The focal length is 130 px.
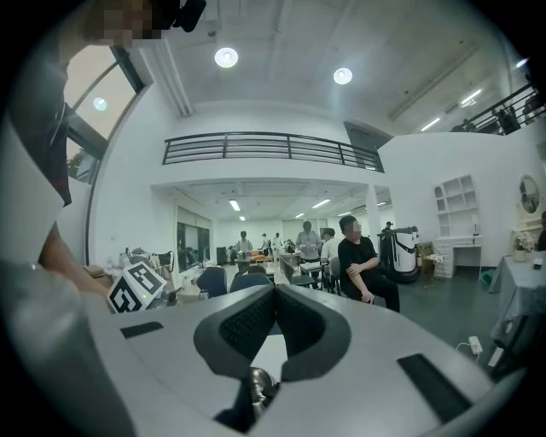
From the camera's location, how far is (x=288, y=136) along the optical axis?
126.75 inches

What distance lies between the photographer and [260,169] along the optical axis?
2730 millimetres

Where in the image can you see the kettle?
(253,385)

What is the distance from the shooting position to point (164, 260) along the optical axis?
6.538 ft

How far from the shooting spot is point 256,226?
24.407 ft

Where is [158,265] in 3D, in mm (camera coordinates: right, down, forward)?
(-2117, 847, 1811)

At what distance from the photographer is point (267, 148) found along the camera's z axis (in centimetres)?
313.3

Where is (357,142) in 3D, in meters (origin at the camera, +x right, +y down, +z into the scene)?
(4.373, -4.002, 5.442)

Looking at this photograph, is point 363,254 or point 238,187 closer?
point 363,254

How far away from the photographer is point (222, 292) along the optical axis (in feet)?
4.708

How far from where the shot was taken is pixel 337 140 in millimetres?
3743

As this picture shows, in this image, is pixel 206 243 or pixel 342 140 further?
pixel 206 243

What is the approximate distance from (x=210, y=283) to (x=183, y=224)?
4.036m

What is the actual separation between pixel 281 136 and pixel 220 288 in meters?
3.778

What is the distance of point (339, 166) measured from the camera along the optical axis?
10.203 feet

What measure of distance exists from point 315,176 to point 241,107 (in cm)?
342.6

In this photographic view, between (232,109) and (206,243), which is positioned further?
(206,243)

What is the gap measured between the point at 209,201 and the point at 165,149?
2440 mm
